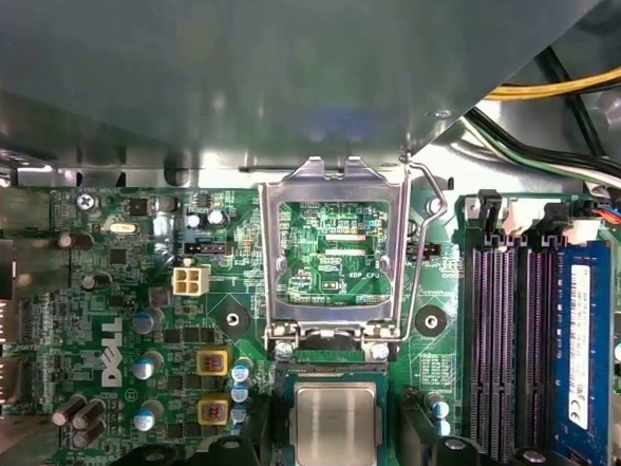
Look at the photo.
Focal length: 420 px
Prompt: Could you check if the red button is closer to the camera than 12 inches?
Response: I can't tell, because I don't see any red button.

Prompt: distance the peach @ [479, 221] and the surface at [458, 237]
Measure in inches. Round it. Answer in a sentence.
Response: I don't see any peach in this image.

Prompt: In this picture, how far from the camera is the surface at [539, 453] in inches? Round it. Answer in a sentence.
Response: It's 4 inches away.

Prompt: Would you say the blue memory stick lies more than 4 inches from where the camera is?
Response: yes

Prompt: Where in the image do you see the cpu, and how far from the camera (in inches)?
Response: [336, 425], 6 inches

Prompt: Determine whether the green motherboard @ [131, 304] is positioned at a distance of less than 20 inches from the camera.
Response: yes

